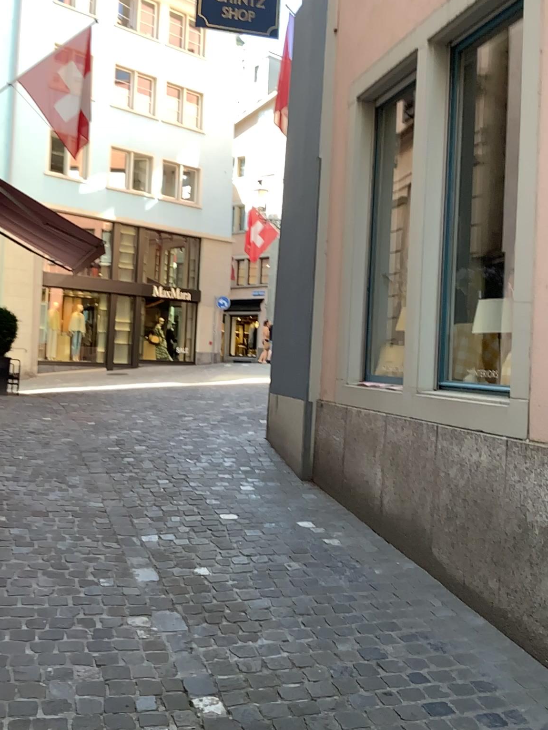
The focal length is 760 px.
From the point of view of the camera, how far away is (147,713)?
101 inches

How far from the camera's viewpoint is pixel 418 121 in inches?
173

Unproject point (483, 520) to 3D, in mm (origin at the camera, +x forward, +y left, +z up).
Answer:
(3583, -962, -715)

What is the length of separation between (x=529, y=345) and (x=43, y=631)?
231cm

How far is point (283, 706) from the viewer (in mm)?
2688

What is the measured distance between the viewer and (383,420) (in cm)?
469

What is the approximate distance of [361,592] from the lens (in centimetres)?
369

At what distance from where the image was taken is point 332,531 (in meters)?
4.58

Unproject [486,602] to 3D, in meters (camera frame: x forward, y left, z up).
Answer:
(3.49, -0.95, -1.06)

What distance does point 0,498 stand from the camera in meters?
4.55

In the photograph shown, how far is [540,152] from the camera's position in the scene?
10.6 ft

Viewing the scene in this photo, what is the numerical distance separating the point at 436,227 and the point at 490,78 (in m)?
0.96

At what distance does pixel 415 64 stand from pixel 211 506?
3.00 m

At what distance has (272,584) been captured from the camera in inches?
146

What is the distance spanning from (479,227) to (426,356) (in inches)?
34.3

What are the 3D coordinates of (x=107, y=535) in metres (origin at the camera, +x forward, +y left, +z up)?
(4.19, 0.91, -0.93)

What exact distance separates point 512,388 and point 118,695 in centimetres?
211

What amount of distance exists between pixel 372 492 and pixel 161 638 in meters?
2.00
